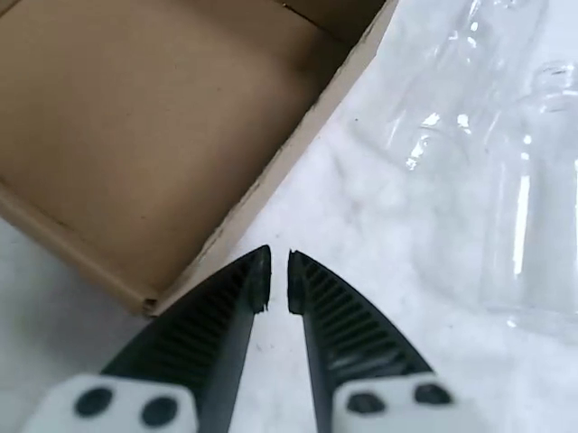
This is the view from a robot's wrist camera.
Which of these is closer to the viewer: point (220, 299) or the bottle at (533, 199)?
point (220, 299)
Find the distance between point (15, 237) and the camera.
16.3 cm
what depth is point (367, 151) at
18.8 cm
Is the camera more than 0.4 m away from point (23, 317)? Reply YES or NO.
NO
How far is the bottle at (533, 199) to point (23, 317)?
21.9 cm
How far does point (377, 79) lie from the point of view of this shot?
20.2 cm
